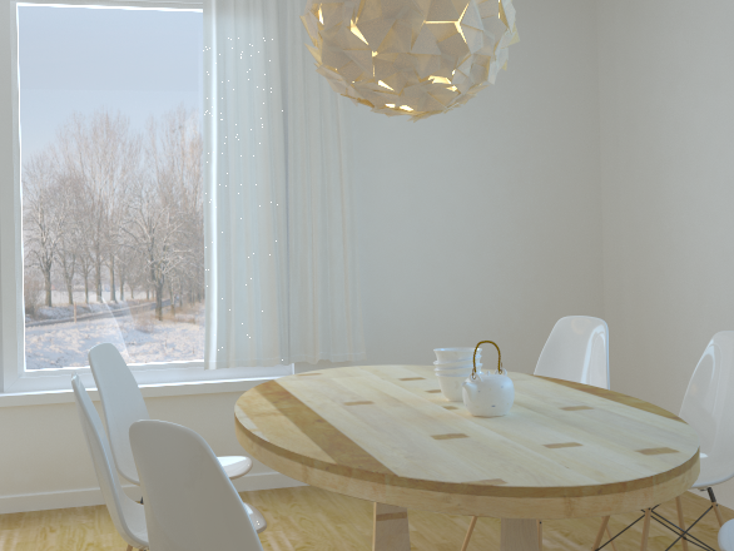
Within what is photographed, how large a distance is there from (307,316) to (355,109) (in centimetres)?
107

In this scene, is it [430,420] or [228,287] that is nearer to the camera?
[430,420]

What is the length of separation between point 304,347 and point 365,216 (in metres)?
0.73

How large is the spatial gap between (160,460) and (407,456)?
0.66m

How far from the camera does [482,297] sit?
5795mm

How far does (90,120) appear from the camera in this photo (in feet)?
17.7

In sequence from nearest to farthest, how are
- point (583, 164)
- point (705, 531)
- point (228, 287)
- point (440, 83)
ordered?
point (440, 83) → point (705, 531) → point (228, 287) → point (583, 164)

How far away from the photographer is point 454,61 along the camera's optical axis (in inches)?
121

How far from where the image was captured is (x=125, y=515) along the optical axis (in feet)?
10.3

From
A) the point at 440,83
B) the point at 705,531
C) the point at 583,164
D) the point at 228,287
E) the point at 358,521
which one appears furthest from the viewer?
the point at 583,164

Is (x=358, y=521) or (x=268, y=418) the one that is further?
(x=358, y=521)

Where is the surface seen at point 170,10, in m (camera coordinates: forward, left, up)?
(5.46, 0.96, 1.30)

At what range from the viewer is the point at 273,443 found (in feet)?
9.31

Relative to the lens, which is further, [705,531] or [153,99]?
[153,99]

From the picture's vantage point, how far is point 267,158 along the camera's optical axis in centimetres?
539

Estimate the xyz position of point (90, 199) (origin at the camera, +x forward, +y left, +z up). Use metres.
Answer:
(5.40, 1.32, 0.37)

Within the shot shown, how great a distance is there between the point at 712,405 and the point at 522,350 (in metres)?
2.27

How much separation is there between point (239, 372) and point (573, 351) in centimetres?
189

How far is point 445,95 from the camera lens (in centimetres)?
316

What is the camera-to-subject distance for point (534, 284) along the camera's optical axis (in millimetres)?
5859

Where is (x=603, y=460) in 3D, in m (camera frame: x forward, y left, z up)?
(2.49, -0.53, -0.42)

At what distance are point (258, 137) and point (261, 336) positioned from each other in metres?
0.96

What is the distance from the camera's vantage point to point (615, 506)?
89.9 inches
